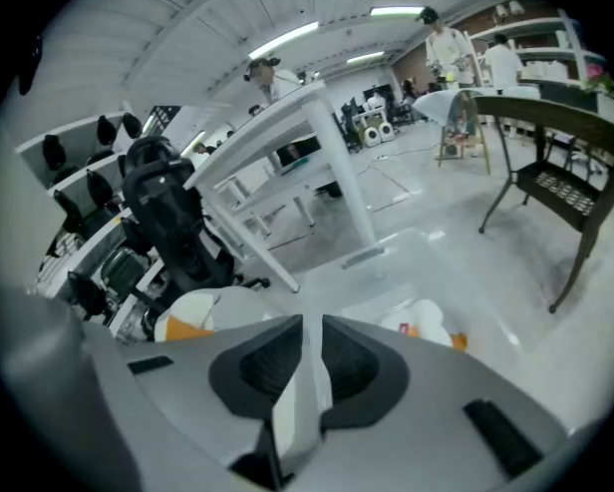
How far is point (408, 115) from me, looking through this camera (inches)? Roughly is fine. 98 inches.
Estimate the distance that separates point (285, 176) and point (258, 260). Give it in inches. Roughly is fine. 38 inches.
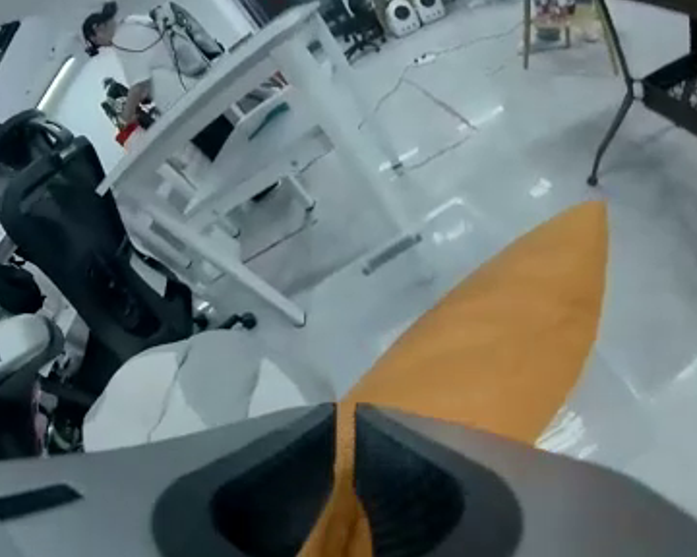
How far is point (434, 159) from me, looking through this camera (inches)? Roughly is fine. 49 inches.
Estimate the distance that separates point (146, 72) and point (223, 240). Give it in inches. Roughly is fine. 44 inches.
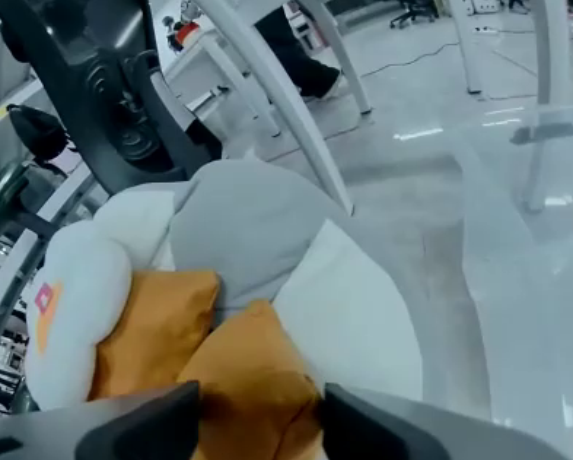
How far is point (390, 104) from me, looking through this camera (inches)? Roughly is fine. 40 inches.
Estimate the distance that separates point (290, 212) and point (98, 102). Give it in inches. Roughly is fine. 18 inches.
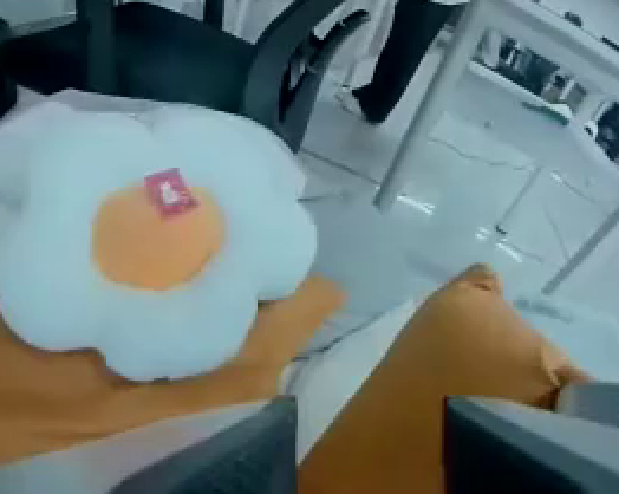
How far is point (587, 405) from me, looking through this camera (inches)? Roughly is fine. 5 inches.
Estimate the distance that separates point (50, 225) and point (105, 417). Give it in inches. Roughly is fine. 7 inches.
